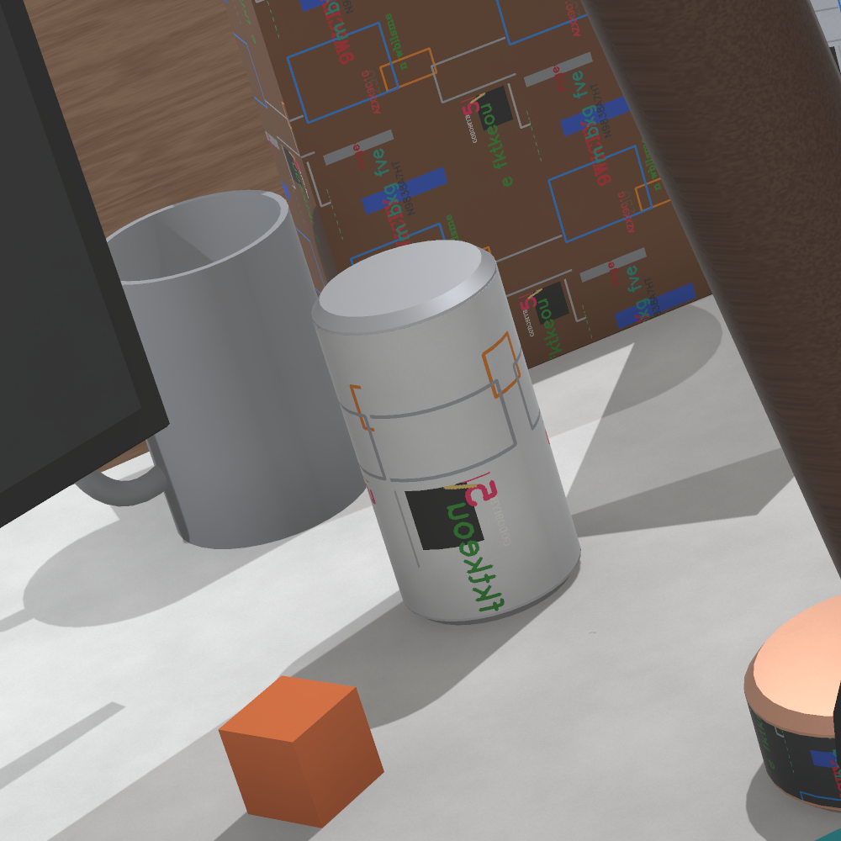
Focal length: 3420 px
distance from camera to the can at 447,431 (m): 1.2
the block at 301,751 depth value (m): 1.1
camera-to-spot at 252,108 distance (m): 3.3
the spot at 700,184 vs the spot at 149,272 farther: spot at 149,272
